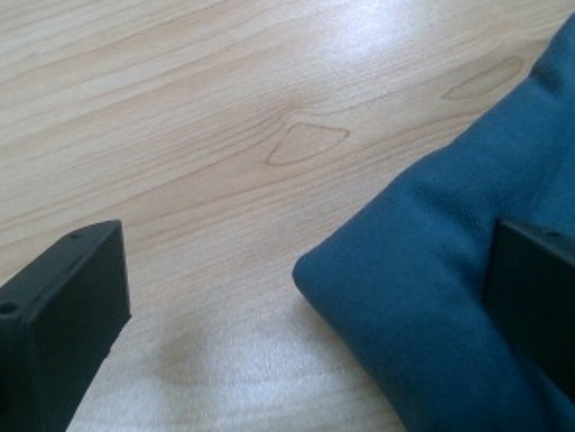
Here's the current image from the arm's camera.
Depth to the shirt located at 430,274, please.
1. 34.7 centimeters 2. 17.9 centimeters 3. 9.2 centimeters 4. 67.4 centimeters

3

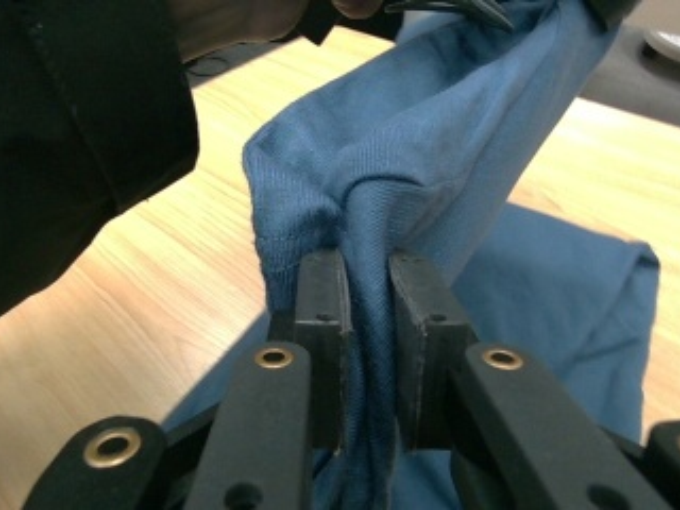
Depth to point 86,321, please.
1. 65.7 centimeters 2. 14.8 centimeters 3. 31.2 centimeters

3

